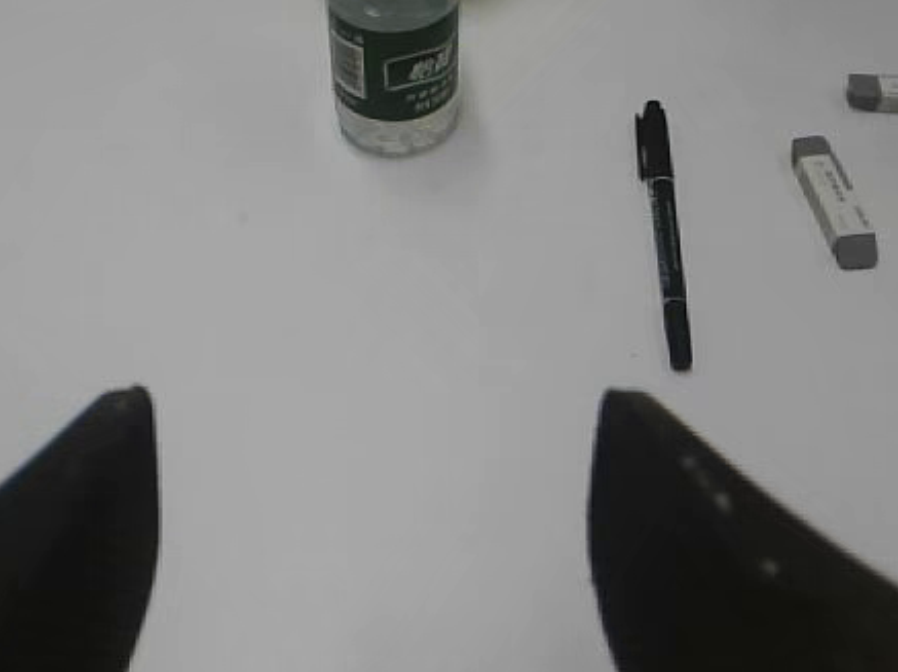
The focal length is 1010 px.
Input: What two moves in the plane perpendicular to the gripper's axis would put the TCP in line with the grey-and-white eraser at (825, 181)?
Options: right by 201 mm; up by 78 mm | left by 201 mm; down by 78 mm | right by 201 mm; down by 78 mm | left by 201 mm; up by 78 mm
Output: right by 201 mm; down by 78 mm
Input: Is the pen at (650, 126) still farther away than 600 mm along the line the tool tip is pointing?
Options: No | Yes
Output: No
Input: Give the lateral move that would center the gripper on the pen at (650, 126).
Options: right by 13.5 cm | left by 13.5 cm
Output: right by 13.5 cm
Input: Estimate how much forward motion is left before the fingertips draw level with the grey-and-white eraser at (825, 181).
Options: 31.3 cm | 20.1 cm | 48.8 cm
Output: 31.3 cm
